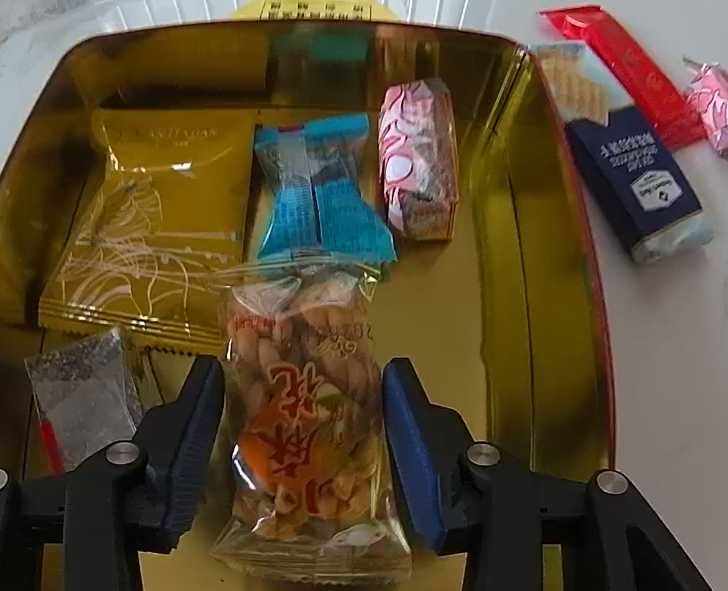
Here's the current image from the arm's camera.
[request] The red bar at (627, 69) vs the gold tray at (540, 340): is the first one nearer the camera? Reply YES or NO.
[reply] NO
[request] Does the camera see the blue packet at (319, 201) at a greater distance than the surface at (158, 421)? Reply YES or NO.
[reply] YES
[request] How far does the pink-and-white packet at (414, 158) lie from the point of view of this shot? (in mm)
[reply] The camera is 136 millimetres from the pink-and-white packet at (414, 158).
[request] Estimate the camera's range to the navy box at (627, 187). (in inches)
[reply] I'd say 6.3 inches.
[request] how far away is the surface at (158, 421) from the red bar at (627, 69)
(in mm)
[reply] My estimate is 259 millimetres.
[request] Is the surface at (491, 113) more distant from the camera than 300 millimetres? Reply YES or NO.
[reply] NO
